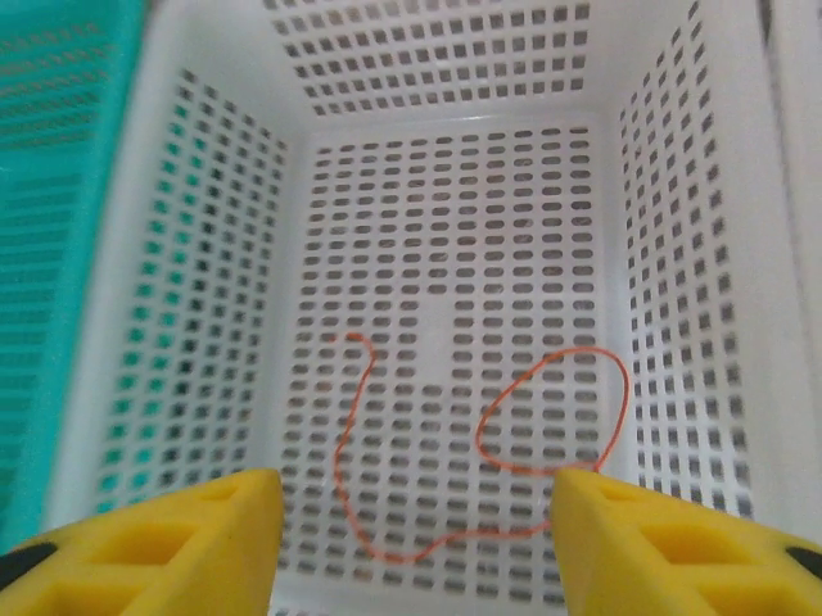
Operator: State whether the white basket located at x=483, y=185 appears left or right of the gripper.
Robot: right
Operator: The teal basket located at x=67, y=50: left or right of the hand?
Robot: left
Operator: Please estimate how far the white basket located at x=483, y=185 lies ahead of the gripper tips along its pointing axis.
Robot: 225 mm
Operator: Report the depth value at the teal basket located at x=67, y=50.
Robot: 294 mm
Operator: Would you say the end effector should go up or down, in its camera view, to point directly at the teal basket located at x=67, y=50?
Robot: up
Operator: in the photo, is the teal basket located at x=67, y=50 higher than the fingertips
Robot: yes
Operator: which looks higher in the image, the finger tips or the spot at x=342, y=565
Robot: the finger tips
